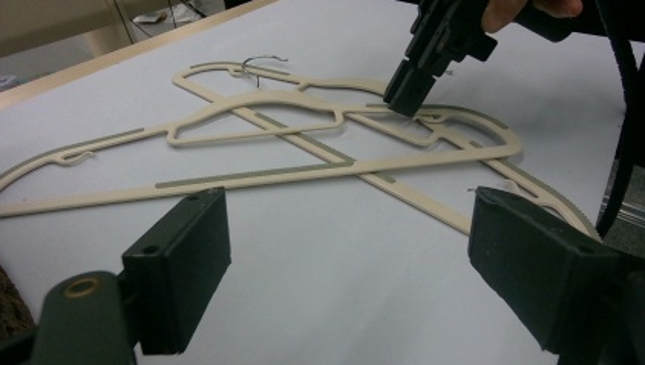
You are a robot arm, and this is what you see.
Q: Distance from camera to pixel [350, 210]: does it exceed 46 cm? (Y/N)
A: N
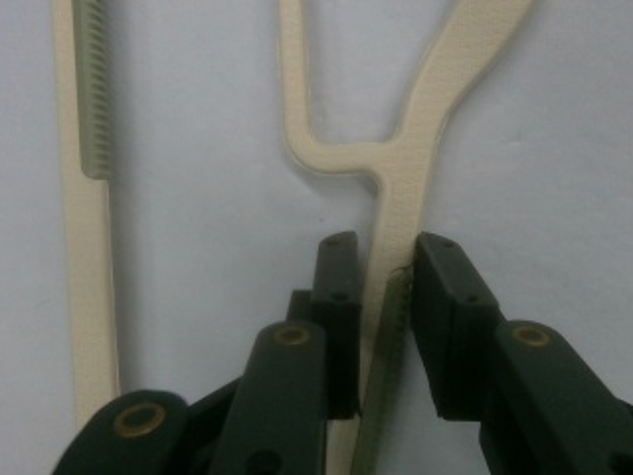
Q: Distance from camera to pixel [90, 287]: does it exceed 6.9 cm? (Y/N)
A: Y
